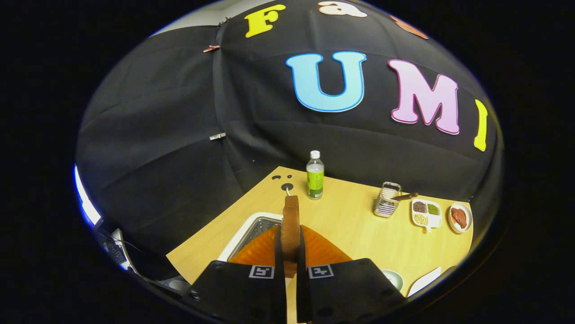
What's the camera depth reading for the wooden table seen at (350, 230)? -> Approximately 0.414 meters.
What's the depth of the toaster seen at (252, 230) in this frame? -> Roughly 0.269 meters from the viewpoint.
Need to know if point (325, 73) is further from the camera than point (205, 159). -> nope
